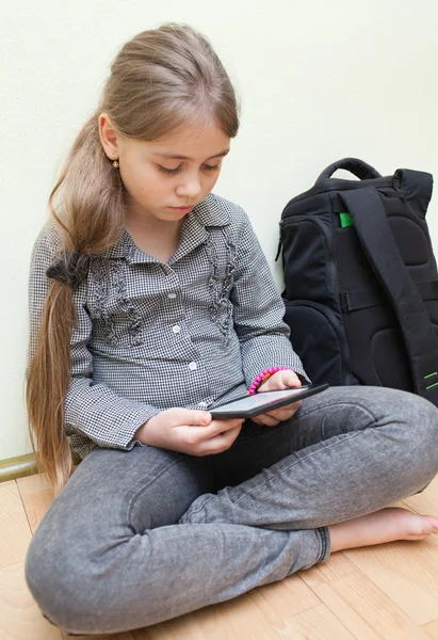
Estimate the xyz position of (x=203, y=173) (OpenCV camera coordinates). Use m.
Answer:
(-0.02, -0.19, 0.78)

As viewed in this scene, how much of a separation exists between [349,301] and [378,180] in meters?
0.24

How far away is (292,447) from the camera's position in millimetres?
868

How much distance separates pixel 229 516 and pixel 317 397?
23cm

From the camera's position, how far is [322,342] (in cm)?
104

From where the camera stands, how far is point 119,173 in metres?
0.83

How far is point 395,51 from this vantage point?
1.18 meters

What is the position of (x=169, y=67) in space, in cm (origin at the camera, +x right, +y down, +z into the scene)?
(-6, -31, 74)

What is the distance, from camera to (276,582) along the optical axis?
765mm

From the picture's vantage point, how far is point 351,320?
1.03 metres

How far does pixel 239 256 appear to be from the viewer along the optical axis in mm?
959

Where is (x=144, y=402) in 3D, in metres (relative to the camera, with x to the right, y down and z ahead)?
(-0.11, 0.12, 0.87)

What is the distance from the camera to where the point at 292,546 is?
2.50 ft

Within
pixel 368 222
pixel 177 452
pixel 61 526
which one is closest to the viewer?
pixel 61 526

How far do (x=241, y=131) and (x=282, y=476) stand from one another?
615 millimetres

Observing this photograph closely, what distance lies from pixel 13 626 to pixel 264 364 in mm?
487

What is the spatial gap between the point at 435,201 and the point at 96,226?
843 millimetres

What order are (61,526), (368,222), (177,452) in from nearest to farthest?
(61,526)
(177,452)
(368,222)

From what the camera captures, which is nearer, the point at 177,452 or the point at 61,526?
the point at 61,526

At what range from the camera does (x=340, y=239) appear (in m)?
1.04

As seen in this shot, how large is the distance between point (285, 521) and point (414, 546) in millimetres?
201

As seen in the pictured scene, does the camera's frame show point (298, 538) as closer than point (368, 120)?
Yes

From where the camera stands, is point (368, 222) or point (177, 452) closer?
point (177, 452)
